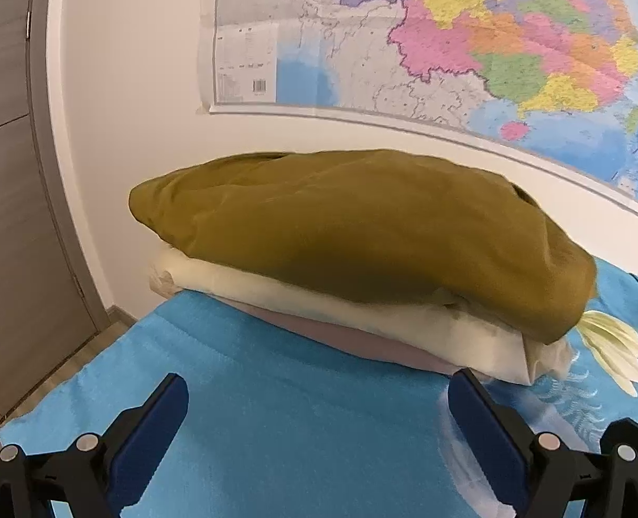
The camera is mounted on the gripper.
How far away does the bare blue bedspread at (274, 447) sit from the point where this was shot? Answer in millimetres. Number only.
180
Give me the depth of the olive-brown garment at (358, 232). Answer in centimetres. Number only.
22.4
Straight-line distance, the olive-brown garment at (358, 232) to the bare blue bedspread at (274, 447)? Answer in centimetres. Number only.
15.5
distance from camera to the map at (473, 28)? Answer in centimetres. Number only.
32.3
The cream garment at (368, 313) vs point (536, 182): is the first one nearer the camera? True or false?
True
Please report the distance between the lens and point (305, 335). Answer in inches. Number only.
10.4
